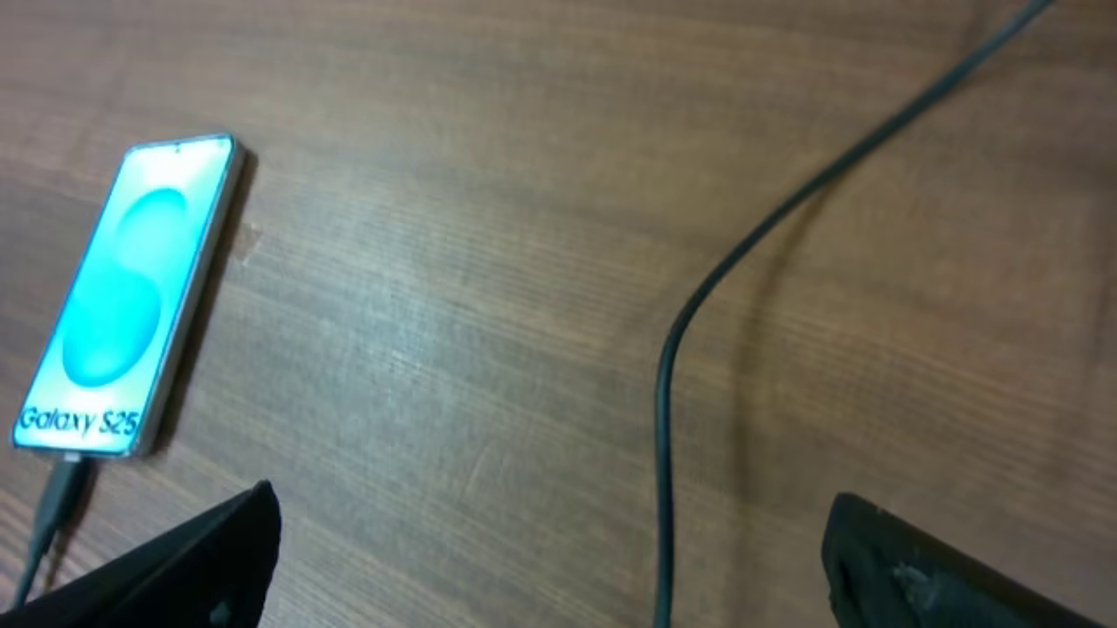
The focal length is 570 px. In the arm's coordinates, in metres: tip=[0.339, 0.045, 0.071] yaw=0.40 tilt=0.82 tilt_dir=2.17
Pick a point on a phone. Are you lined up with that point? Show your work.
Phone: pixel (91, 412)
Going straight down, the gripper lands at: (607, 526)
Offset right in the image ≈ -0.201 m
Offset up in the image ≈ 0.039 m
Image right, in the arm's axes = (cos(yaw), sin(yaw)) = (cos(0.40), sin(0.40)) = (0.921, 0.389)
Image up, in the arm's axes = (-sin(yaw), cos(yaw)) = (-0.389, 0.921)
Move = offset right × image right + offset up × image up = -0.201 × (0.921, 0.389) + 0.039 × (-0.389, 0.921) = (-0.200, -0.042) m
New position = tip + move = (0.339, 0.045) + (-0.200, -0.042) = (0.139, 0.003) m
Distance to move = √((-0.200)² + (-0.042)²) = 0.204 m
Lined up (within 0.02 m)? 0.204 ≥ 0.02, so no
